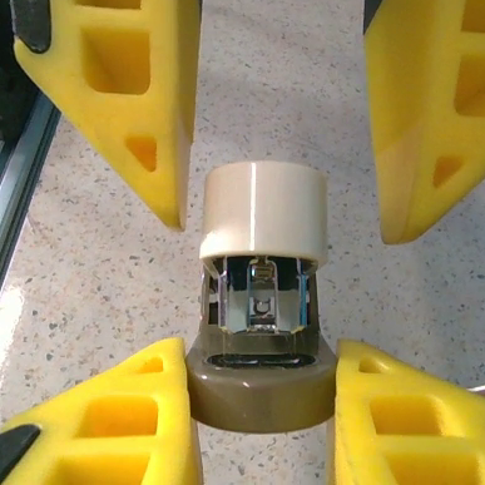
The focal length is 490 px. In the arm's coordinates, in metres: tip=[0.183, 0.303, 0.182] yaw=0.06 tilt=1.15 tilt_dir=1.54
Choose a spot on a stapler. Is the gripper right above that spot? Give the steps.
Stapler: pixel (263, 212)
Where the gripper would land: (264, 371)
Error right in the picture ≈ -0.006 m
Error up in the picture ≈ 0.014 m
Picture right, in the arm's axes = (cos(yaw), sin(yaw)) = (cos(0.06), sin(0.06)) = (0.998, 0.060)
Picture up, in the arm's axes = (-sin(yaw), cos(yaw)) = (-0.060, 0.998)
Move = error right × picture right + error up × picture up = -0.006 × (0.998, 0.060) + 0.014 × (-0.060, 0.998) = (-0.007, 0.014) m
Target = tip + move = (0.183, 0.303) + (-0.007, 0.014) = (0.176, 0.317) m
Length of the move = √((-0.007)² + 0.014²) = 0.016 m
Lined up (within 0.02 m)? 0.016 < 0.02, so yes
